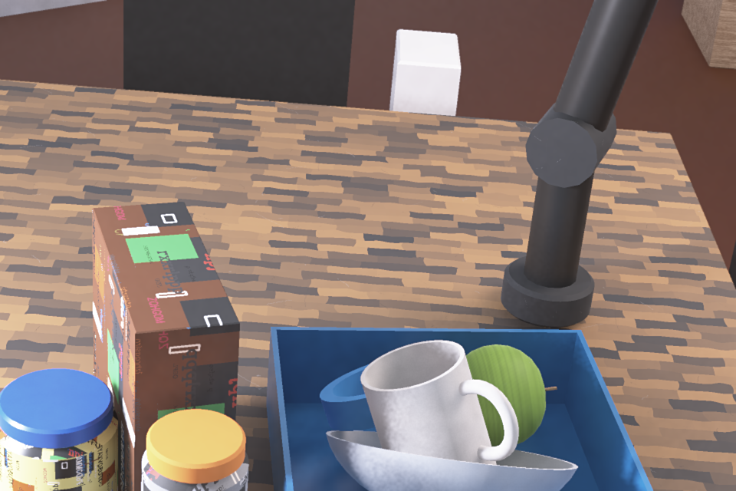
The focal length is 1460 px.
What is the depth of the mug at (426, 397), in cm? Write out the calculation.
True size ≈ 10.6 cm
Opposite edges: (363, 389), (512, 408)
Size in the image = √((512 − 363)² + (408 − 389)²) = 150 px
Depth = focal length × true size / size in the image = 1460 × 10.6 / 150 = 103.2 cm
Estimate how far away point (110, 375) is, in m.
1.05
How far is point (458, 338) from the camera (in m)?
1.21
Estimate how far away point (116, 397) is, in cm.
102.5
